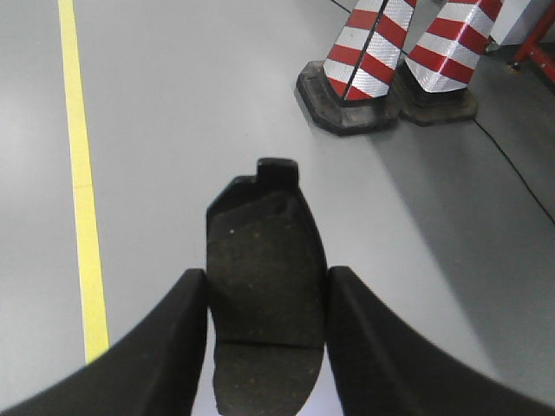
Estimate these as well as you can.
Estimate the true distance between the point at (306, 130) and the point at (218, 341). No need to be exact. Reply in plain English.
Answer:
Just about 1.5 m.
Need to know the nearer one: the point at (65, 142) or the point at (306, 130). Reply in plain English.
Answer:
The point at (65, 142) is in front.
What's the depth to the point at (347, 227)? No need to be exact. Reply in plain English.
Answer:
It's 1.4 m away.
